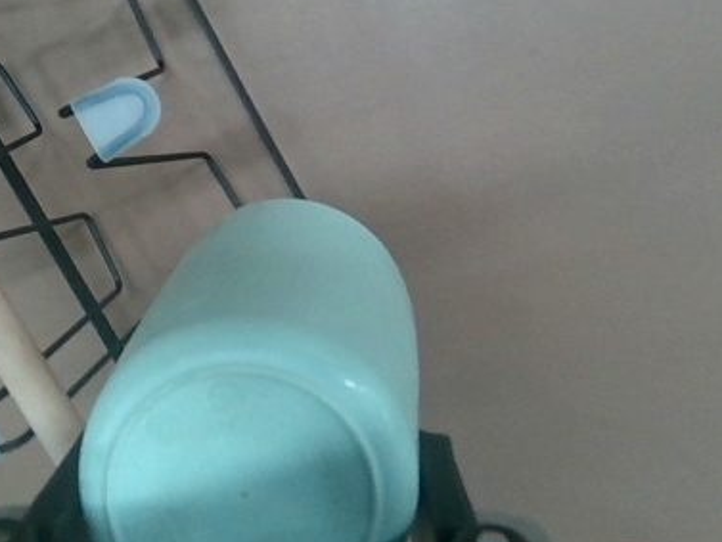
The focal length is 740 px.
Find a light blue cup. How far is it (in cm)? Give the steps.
Position in the image: (248, 454)
Endpoints: (89, 423), (416, 423)
Apparent size = 416 - 89 = 327 px
Physical size ~ 5.5 cm
Depth = focal length * physical size / apparent size = 740 * 5.5 / 327 = 12.4 cm
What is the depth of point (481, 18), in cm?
34.9
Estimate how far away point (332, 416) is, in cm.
12.0
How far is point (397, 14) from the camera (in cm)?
35.3
